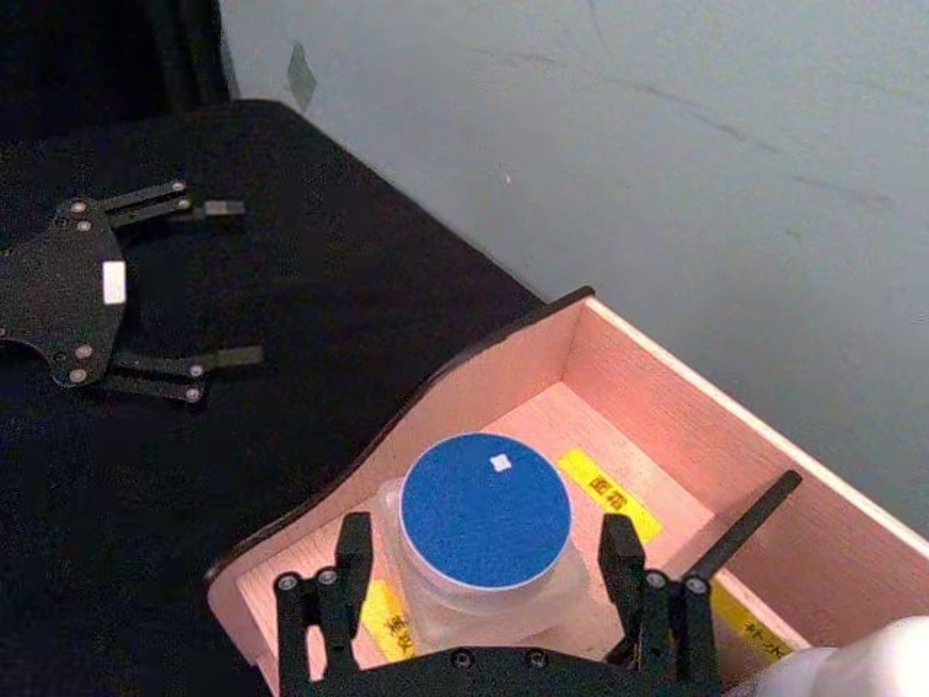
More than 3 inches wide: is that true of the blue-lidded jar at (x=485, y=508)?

no

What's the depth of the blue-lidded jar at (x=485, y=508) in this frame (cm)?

16.5 centimeters

